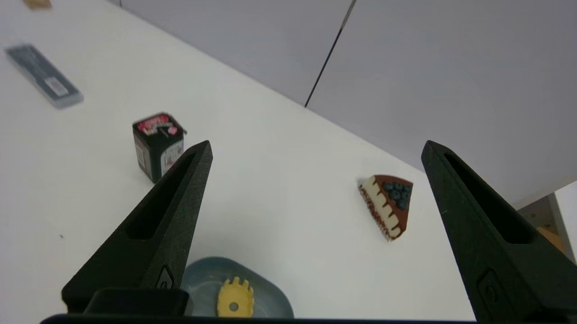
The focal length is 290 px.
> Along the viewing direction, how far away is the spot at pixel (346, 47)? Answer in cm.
44.0 cm.
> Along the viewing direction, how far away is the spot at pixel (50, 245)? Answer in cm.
29.5 cm.
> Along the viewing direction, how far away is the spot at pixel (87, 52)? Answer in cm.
46.7 cm.
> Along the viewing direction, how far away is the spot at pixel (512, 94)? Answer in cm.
39.4 cm.
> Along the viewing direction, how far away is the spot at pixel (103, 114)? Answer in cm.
40.8 cm.
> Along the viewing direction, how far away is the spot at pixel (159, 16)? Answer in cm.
54.1 cm.
